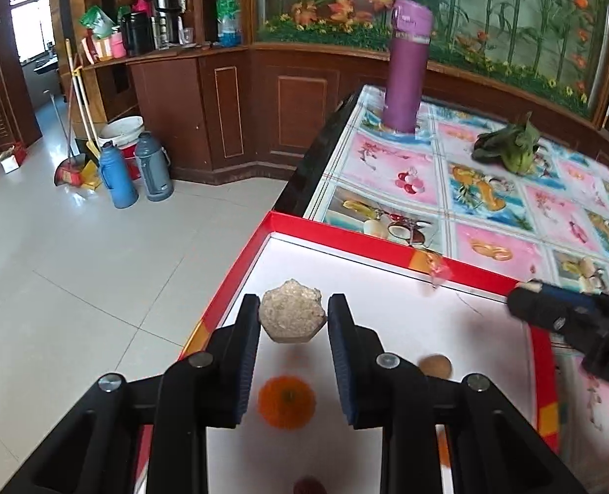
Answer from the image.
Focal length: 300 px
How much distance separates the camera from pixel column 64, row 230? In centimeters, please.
About 127.3 cm
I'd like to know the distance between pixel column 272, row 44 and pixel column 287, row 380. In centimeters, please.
About 133.9 cm
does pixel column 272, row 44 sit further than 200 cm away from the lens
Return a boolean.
False
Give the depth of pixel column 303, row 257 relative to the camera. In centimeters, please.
About 25.2 cm
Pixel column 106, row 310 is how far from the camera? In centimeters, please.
About 99.3 cm
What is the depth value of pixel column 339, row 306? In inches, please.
About 4.4 in
